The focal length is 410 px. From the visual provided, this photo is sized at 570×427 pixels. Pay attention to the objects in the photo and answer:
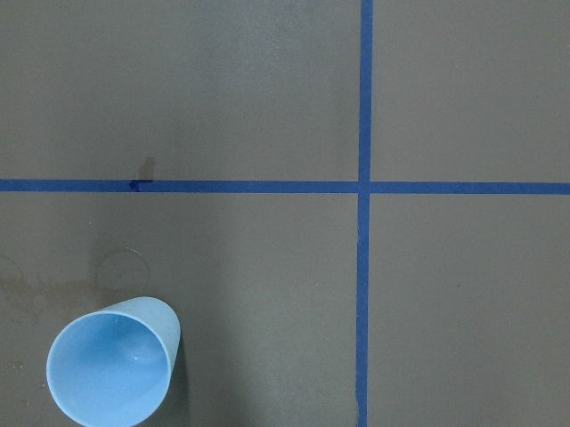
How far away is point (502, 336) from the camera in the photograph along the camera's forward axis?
1.164ft

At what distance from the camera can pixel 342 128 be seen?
0.339 meters

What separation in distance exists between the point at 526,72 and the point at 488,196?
10.9cm

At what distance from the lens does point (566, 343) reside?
358 millimetres

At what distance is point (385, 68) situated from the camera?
1.111 feet

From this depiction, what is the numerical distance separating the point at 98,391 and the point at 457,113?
35.0cm

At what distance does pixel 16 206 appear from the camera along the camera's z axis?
0.328 metres

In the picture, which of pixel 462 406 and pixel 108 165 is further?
pixel 462 406

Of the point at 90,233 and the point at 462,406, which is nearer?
the point at 90,233

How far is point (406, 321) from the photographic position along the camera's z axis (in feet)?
1.147

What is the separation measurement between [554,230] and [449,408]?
179 millimetres

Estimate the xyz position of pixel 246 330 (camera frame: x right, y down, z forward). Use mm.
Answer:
(-32, 99, 343)

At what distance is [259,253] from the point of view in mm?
340

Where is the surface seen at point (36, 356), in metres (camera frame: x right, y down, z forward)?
(-0.203, 0.118, 0.335)

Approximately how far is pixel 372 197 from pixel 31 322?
0.977 feet

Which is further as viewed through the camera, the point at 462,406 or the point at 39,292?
the point at 462,406

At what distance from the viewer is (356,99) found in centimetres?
33.9

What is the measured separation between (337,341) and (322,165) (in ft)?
0.489

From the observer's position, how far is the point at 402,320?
349 millimetres

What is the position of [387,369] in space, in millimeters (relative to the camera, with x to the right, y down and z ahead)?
(88, 135, 351)

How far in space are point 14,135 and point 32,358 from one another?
181 millimetres
